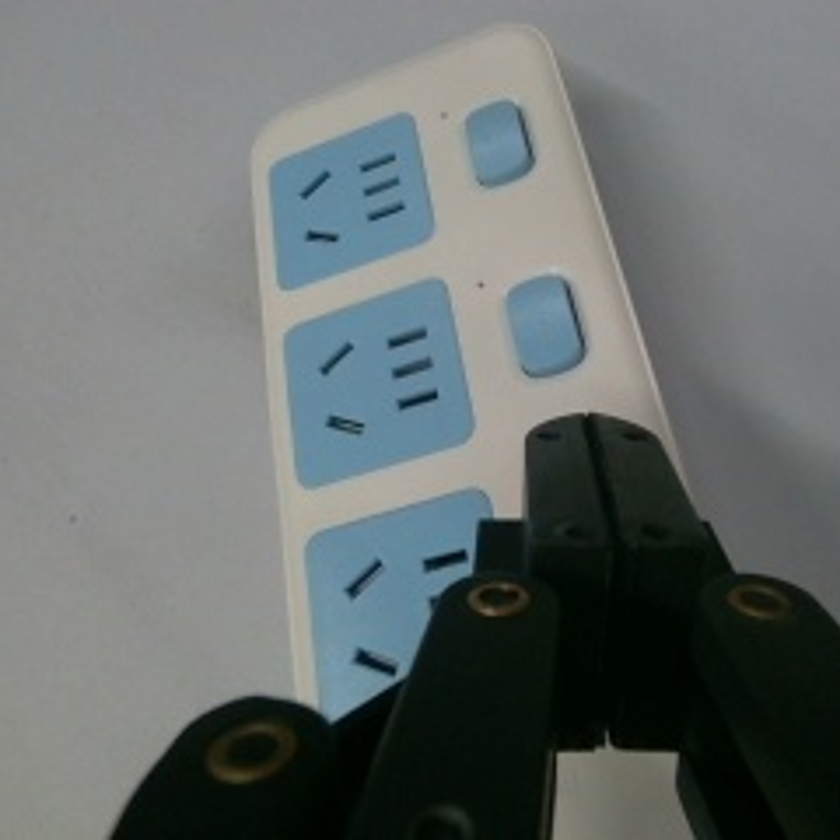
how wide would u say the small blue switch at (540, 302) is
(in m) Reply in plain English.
Roughly 0.011 meters.

